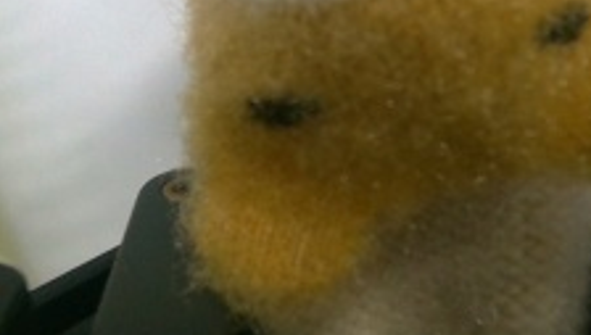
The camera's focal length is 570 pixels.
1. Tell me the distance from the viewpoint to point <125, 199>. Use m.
Around 0.219 m
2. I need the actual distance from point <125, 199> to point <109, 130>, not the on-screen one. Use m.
Around 0.027 m
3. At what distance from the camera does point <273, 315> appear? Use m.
Around 0.066 m
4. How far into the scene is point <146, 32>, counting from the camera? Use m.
Around 0.232 m
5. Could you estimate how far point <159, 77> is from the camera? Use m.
Around 0.228 m
